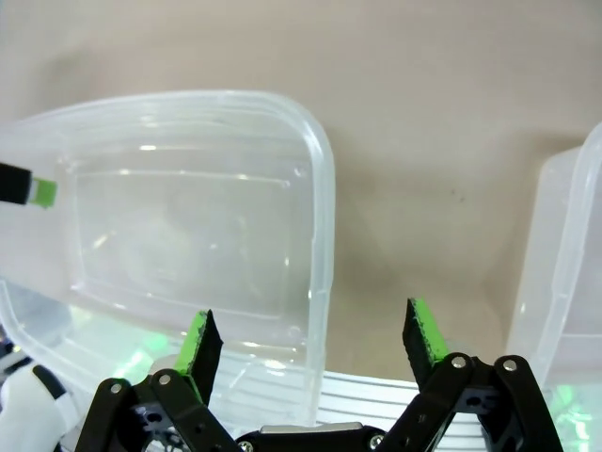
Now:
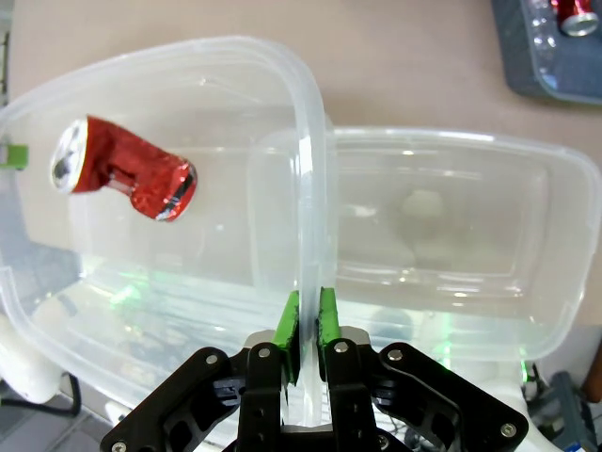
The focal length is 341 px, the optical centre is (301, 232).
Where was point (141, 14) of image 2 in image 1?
out of view
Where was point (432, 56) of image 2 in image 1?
out of view
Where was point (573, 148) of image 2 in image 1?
out of view
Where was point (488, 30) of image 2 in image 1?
out of view
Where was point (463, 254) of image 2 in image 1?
out of view
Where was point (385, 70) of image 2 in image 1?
out of view
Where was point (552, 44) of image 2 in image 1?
out of view
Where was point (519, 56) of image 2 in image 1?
out of view
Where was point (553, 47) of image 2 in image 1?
out of view
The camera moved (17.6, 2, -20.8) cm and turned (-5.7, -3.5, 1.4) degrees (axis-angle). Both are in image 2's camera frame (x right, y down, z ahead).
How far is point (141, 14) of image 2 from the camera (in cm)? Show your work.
In image 1: out of view, so can't triangulate
Estimated depth ≈ 38.6 cm
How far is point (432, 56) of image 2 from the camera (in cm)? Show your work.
In image 1: out of view, so can't triangulate
Estimated depth ≈ 31.0 cm
